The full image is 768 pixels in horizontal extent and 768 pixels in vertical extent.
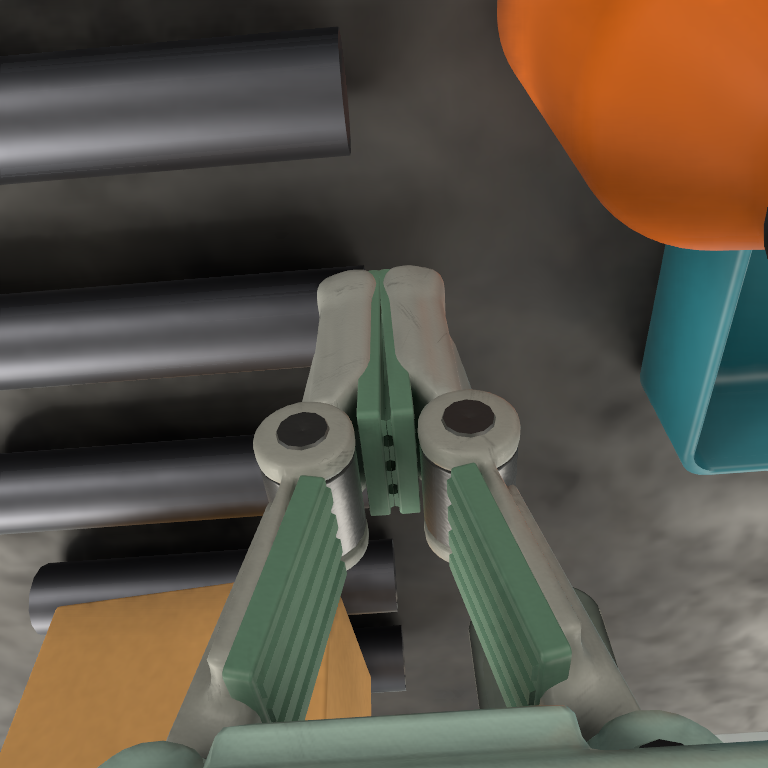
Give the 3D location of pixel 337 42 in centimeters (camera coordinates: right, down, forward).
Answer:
(-1.1, -8.4, 17.1)

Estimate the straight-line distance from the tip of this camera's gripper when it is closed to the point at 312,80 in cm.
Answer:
7.9

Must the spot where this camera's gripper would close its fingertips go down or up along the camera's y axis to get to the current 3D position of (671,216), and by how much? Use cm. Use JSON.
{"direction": "up", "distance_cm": 2.2}

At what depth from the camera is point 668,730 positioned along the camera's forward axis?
2.58 inches

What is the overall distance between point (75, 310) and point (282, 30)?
0.341 feet

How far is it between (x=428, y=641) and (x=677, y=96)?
13.28 inches

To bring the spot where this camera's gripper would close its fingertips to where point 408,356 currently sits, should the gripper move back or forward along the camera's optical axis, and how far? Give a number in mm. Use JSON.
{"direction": "back", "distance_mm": 22}

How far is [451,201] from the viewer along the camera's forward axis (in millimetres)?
224

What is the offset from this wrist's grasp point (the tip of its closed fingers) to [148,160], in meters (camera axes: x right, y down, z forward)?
(-0.062, -0.053, 0.045)

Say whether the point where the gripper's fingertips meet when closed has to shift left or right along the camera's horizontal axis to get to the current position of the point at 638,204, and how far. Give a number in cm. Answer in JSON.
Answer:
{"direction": "right", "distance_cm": 4.3}

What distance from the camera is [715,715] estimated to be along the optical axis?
44.6 cm

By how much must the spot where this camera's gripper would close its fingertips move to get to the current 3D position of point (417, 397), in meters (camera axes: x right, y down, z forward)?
(0.005, 0.007, -0.023)

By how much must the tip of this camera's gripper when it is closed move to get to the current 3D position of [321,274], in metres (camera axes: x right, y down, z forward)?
(-0.020, -0.029, 0.083)

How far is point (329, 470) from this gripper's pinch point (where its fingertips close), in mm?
43

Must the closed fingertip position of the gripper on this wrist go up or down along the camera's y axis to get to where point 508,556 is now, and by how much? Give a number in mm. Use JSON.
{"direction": "down", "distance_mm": 26}

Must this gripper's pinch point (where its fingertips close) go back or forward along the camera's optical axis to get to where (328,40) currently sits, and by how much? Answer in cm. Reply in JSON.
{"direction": "forward", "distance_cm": 3.4}

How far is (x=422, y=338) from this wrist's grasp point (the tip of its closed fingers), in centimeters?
1.9

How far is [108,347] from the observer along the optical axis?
0.216m

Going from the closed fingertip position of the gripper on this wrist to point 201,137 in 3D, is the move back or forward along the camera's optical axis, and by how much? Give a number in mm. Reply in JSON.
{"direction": "forward", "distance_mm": 40}

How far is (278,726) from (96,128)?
0.159 metres
